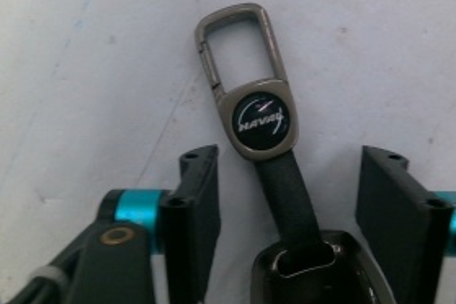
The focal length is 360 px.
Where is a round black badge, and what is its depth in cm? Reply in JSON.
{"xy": [260, 113], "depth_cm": 9.5}
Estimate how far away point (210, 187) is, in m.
0.078
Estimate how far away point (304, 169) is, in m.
0.106
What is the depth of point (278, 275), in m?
0.094
